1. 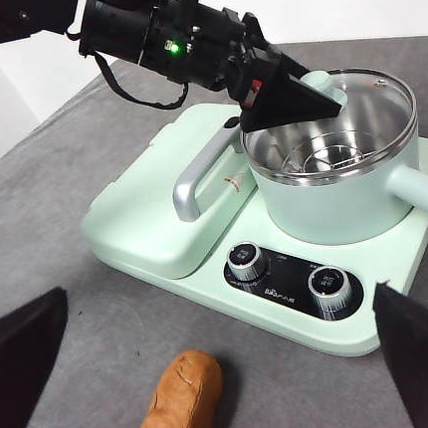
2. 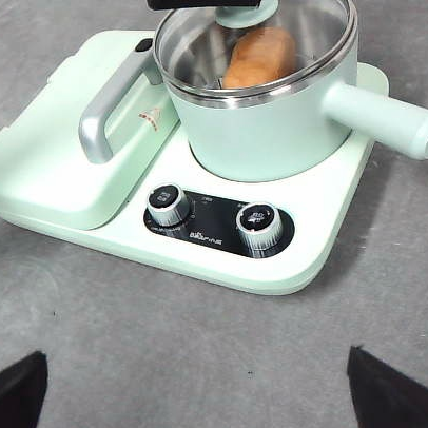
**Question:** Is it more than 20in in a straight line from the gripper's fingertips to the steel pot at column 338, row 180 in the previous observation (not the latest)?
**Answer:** no

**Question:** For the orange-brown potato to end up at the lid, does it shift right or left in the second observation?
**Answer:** left

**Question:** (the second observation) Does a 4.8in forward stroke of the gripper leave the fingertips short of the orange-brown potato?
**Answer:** yes

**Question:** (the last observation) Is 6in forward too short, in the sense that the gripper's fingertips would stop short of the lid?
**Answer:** yes

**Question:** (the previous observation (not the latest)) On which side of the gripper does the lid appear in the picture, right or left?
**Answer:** right

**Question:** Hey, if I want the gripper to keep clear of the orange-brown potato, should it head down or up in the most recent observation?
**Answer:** down

